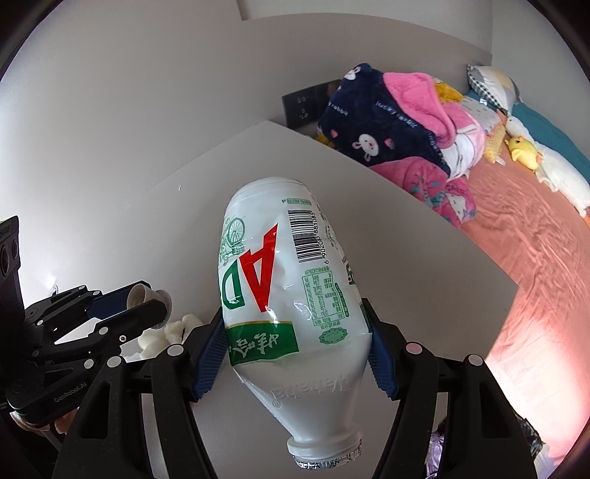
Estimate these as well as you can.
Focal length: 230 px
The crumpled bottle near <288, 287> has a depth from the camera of 9.5 cm.
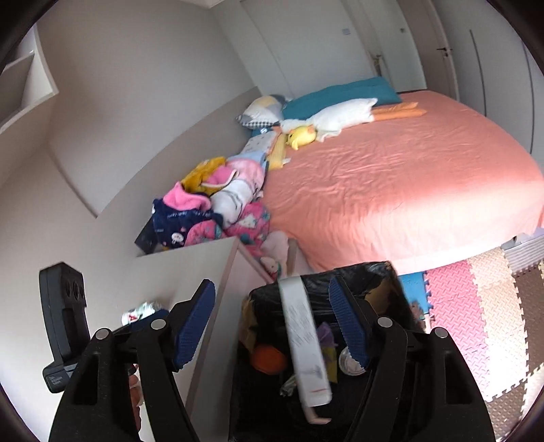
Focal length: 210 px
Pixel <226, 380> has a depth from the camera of 31.5 cm.
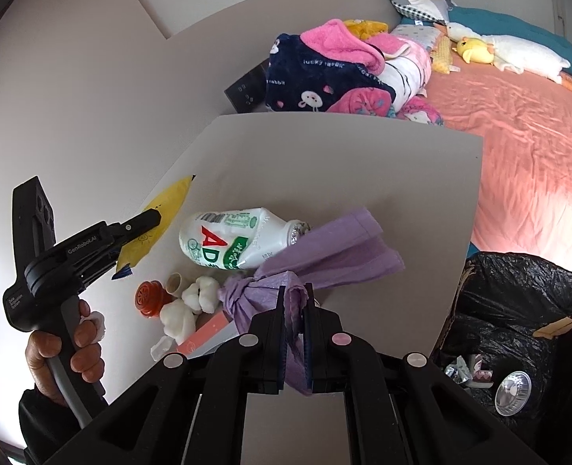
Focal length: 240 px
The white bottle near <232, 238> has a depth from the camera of 21.7 cm.
